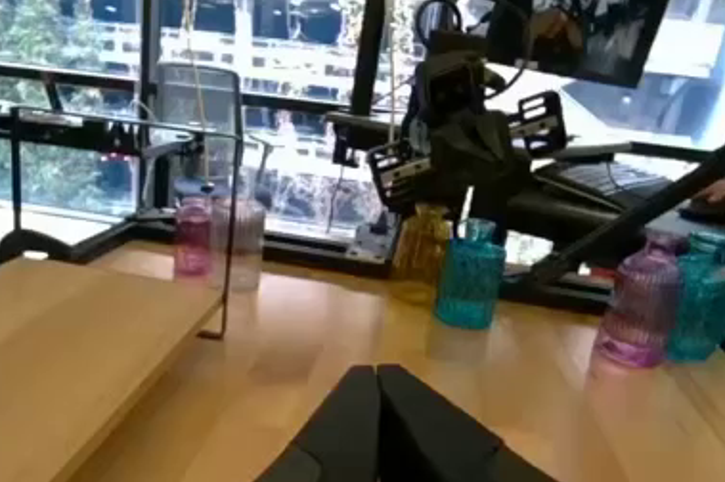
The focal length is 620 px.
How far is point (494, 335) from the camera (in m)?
0.630
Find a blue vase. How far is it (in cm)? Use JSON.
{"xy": [471, 278], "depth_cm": 62.8}
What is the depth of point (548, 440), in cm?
45.6
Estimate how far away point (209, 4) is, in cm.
304.6
